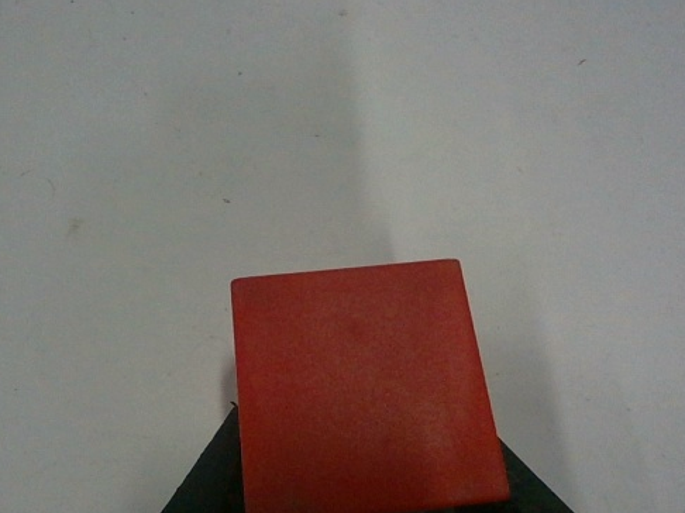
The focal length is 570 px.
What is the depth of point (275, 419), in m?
0.076
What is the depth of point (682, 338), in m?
0.120
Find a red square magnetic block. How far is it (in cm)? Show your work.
Pixel: (367, 420)
Edges: (239, 404), (484, 378)
Span in pixels = sqrt((484 - 239)^2 + (404 - 378)^2) = 246 px
True span: about 3.4 cm
Depth = focal length * true span / span in pixels = 570 * 3.4 / 246 = 7.9 cm
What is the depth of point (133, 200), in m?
0.129
